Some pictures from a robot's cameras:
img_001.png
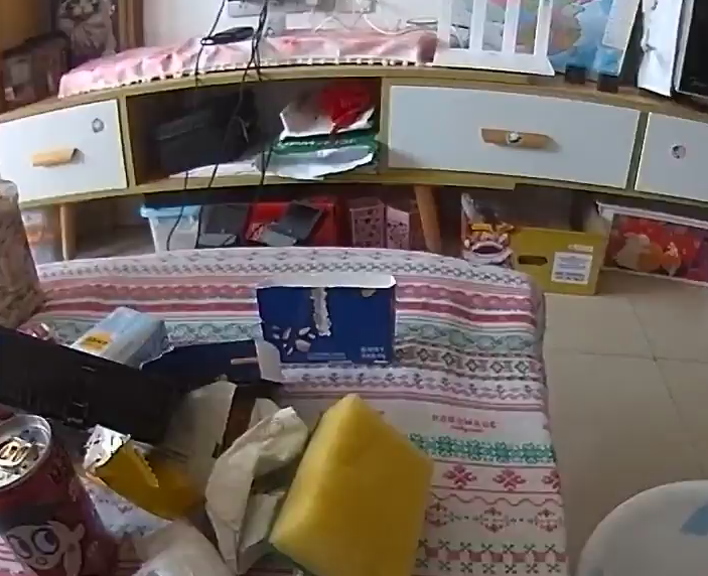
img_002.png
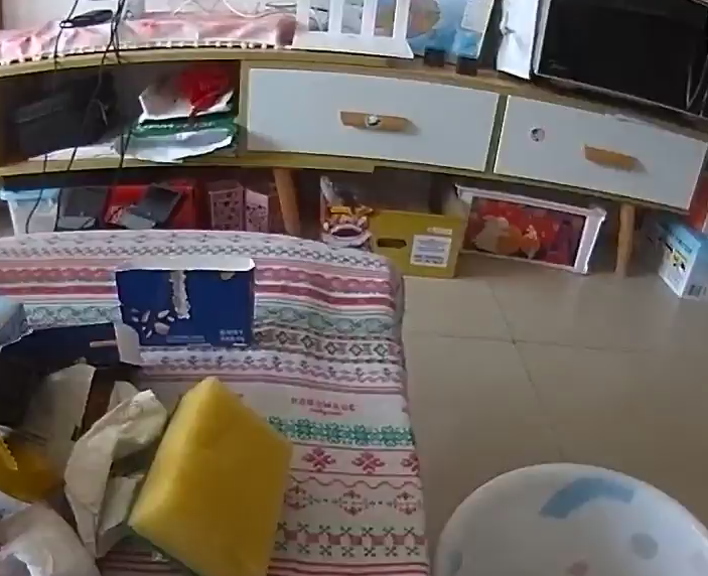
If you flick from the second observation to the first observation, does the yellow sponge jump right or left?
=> right
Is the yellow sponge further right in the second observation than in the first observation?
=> no
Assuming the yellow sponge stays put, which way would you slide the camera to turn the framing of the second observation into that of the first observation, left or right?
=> left
